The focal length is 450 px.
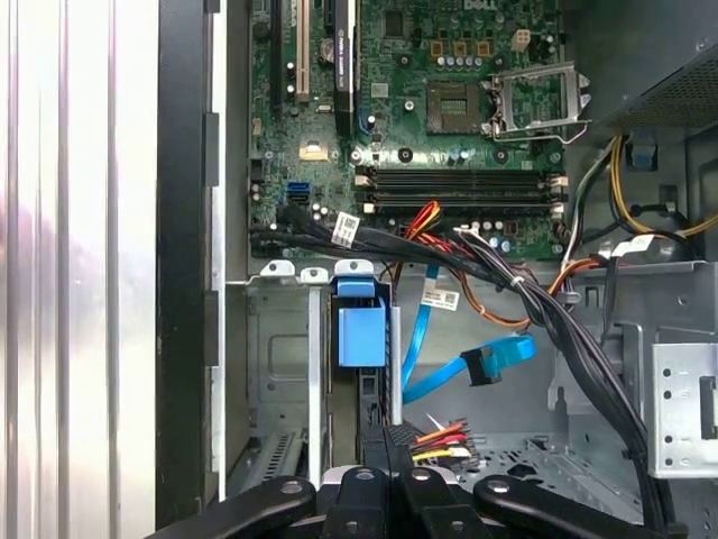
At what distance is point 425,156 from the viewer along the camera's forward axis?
13.60 inches

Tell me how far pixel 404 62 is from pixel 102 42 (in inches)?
9.66

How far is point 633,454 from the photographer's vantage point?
226mm

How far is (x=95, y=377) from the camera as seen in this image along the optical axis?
35.2 cm

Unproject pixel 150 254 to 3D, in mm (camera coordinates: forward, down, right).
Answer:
(355, -16, -164)

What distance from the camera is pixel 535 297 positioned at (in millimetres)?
278

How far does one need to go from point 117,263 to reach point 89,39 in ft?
0.602

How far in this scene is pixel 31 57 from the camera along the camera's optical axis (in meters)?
0.355

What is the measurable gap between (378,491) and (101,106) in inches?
14.90

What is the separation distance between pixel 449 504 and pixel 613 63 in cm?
31.3

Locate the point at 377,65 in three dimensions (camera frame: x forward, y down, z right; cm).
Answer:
(34.7, -16.3, 1.7)

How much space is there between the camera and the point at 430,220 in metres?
0.278

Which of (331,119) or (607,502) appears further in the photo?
(331,119)

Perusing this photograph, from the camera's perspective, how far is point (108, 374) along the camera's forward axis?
352 millimetres

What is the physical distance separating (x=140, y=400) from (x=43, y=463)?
0.091 meters

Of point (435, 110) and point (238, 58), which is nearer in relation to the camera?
point (238, 58)

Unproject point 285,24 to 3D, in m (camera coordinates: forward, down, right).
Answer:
(0.341, -0.193, -0.055)

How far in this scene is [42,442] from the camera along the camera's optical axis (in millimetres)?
350

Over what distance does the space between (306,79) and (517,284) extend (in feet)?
0.696

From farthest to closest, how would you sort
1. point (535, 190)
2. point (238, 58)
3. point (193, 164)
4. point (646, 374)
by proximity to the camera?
point (535, 190) → point (238, 58) → point (646, 374) → point (193, 164)

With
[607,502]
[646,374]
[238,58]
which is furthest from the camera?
[238,58]

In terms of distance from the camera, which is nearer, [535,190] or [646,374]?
[646,374]

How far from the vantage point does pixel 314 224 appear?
27.6cm
